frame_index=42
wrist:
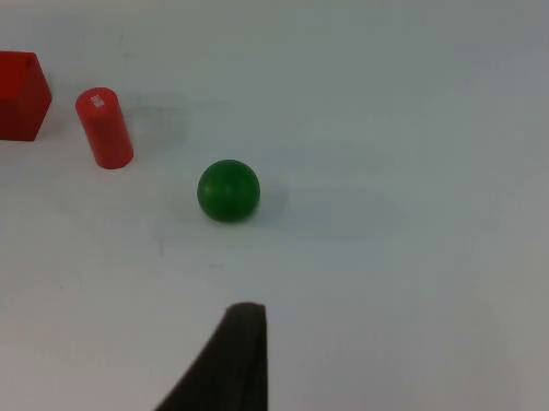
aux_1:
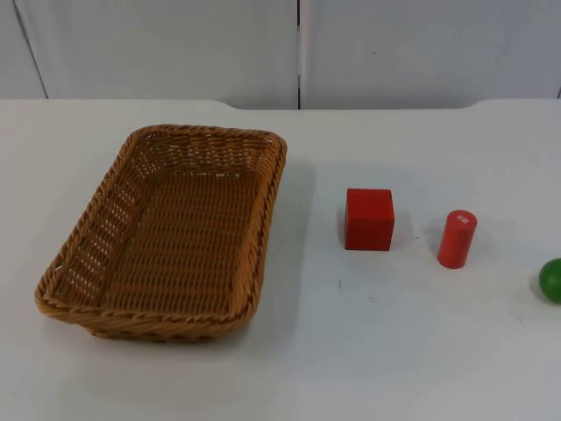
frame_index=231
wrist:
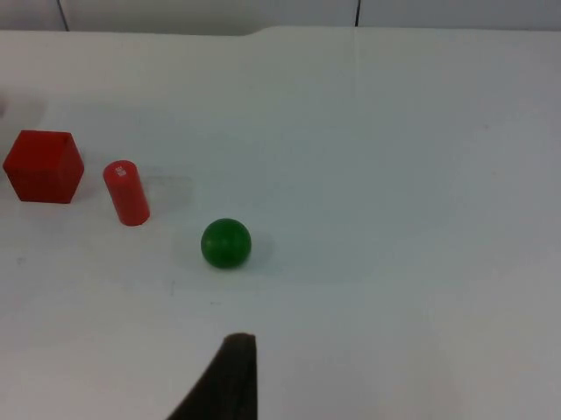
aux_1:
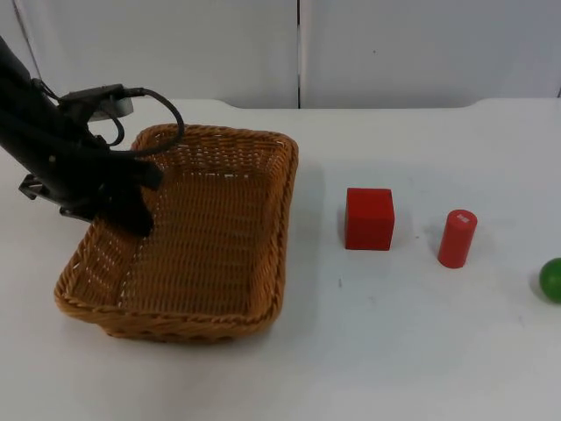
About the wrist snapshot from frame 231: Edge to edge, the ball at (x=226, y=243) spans 43 mm.
